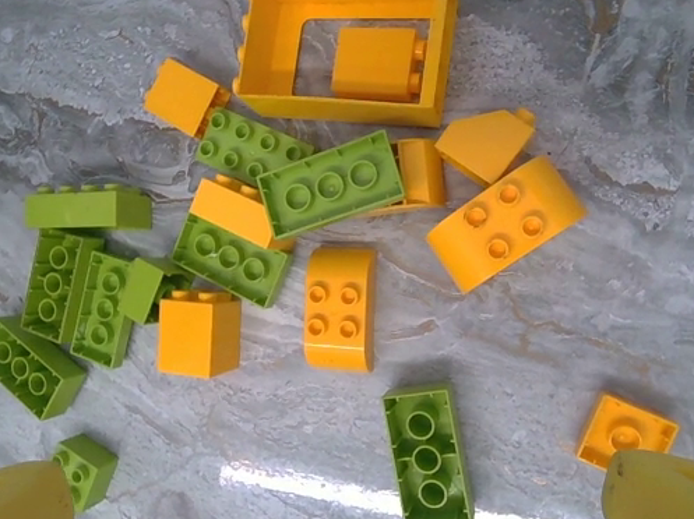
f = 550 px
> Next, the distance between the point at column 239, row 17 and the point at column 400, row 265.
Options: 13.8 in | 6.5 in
6.5 in
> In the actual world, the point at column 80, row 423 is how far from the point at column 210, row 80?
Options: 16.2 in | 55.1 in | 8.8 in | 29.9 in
8.8 in
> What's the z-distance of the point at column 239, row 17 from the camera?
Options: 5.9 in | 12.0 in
12.0 in
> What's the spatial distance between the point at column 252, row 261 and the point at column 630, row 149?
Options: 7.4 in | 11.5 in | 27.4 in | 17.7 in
7.4 in
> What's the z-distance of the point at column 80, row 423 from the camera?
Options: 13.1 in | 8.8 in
13.1 in
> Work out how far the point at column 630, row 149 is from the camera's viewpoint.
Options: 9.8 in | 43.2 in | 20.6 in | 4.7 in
9.8 in
